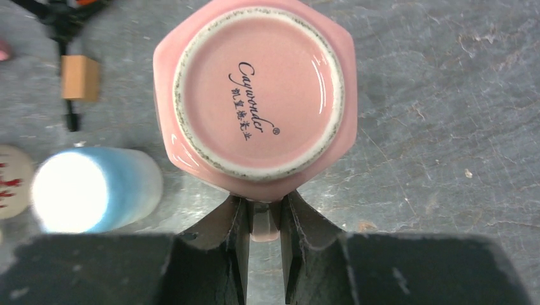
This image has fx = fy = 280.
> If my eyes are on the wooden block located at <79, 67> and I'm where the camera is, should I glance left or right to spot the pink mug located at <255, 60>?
right
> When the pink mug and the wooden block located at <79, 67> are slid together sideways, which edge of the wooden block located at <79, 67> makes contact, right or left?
right
